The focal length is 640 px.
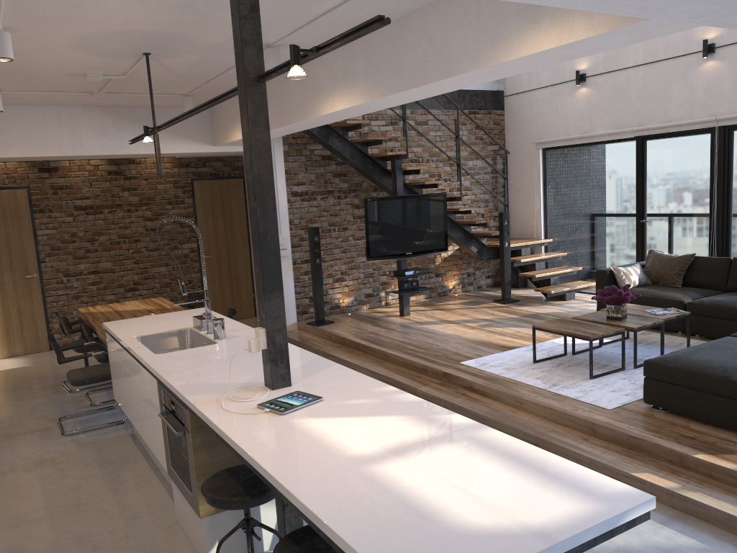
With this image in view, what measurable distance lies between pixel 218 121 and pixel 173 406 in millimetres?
4690

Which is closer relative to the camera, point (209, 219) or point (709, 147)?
point (709, 147)

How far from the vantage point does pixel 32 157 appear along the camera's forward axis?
21.5 ft

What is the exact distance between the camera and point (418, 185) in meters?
8.31

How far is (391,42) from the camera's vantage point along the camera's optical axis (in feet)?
13.6

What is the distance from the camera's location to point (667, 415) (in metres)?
4.26

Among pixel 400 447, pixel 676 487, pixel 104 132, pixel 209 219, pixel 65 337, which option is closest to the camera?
pixel 400 447

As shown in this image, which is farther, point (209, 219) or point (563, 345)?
point (209, 219)

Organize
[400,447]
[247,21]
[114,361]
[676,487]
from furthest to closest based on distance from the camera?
[114,361], [676,487], [247,21], [400,447]

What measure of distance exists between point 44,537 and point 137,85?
12.7 ft

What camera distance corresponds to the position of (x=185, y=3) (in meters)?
3.44

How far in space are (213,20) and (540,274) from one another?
226 inches

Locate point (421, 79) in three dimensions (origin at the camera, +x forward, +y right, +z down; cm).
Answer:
(393, 33, -127)

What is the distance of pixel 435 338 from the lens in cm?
680

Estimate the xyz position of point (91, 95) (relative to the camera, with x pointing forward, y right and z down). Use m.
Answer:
(6.08, -2.64, -1.82)

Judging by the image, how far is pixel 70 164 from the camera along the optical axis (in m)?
8.25

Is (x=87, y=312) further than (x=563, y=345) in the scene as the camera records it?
Yes

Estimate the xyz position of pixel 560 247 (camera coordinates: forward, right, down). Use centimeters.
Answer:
(914, 275, -56)

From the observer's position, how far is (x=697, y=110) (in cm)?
710

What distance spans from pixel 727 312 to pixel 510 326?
2.14 m

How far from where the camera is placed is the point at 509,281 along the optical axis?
8550 millimetres

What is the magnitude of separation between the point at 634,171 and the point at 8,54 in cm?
687

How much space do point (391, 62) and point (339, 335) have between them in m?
3.70
